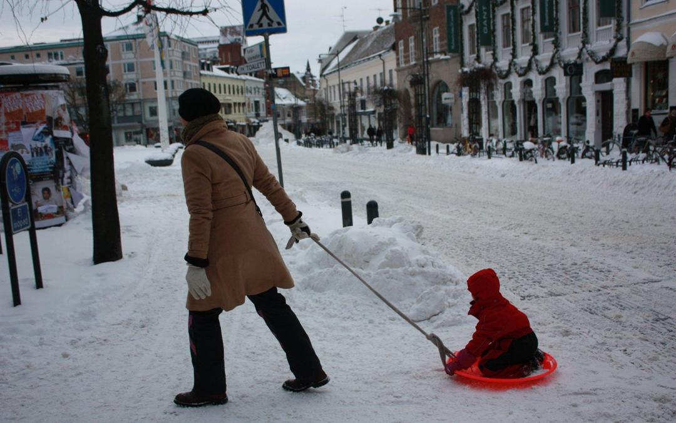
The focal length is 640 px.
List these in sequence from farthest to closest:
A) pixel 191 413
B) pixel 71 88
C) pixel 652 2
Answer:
pixel 71 88 → pixel 652 2 → pixel 191 413

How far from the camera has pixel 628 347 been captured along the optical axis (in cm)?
472

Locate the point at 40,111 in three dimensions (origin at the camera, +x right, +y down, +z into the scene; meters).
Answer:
(-4.85, -1.62, 10.49)

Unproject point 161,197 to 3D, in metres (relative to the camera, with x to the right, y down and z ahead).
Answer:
(-4.34, -0.35, 15.79)

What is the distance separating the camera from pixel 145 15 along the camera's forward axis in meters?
8.61

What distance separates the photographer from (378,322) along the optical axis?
224 inches

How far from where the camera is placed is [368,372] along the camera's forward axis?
448 centimetres

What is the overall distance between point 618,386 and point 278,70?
9245mm

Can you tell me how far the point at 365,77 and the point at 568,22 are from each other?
124 ft

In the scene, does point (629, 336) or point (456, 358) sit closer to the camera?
point (456, 358)

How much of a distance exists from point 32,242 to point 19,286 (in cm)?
57

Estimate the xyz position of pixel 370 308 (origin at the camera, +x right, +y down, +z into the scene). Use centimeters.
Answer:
(30, 91, 605)

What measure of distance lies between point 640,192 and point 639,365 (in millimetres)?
10306

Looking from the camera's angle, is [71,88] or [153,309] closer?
[153,309]

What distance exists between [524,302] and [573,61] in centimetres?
2430

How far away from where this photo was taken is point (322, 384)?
4.09 metres

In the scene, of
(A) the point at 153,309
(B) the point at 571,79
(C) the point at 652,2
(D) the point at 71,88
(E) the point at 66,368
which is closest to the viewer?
(E) the point at 66,368

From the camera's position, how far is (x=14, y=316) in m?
5.87

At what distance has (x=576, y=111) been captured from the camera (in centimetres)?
2894

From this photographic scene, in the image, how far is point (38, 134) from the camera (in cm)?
1048

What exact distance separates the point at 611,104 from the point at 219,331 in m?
26.3

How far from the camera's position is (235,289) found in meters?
3.82

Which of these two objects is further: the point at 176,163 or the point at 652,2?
the point at 176,163
